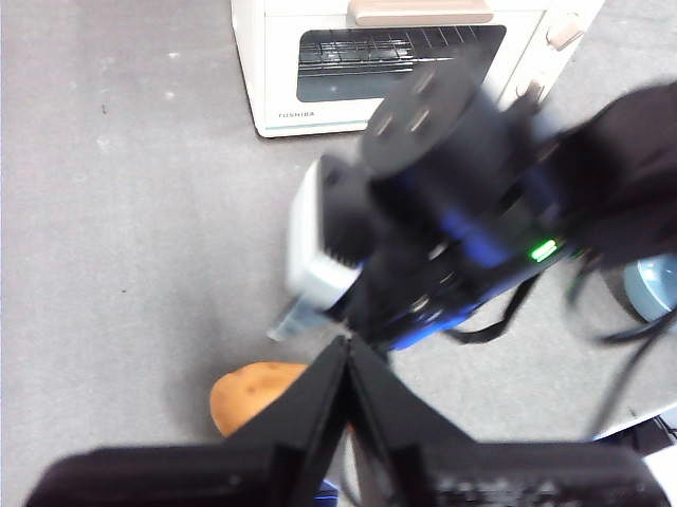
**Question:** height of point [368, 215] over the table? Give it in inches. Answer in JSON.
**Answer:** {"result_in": 9.7}

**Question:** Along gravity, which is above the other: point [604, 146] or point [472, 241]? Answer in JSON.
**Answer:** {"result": "point [604, 146]"}

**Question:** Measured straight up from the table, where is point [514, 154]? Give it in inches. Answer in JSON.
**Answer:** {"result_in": 11.4}

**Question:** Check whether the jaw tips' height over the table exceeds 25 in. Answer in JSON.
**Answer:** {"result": false}

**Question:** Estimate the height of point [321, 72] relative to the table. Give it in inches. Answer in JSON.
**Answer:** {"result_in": 4.1}

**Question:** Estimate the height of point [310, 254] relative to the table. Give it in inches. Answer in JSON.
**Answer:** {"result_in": 9.4}

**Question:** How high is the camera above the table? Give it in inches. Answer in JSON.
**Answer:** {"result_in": 17.0}

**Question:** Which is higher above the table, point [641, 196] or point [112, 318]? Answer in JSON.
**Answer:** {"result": "point [641, 196]"}

